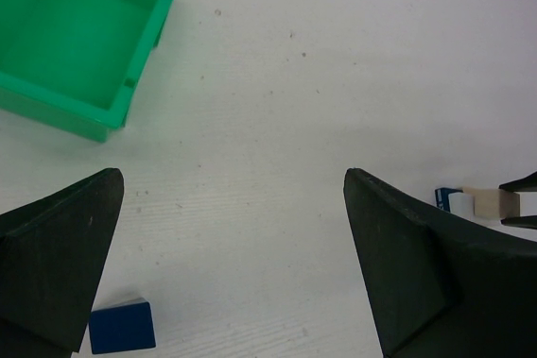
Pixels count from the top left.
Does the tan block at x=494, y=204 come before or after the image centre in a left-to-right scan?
After
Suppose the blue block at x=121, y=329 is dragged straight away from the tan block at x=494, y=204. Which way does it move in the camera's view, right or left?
Left
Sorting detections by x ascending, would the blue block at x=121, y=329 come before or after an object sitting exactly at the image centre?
Before
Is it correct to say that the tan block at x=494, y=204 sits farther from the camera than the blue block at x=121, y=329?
Yes
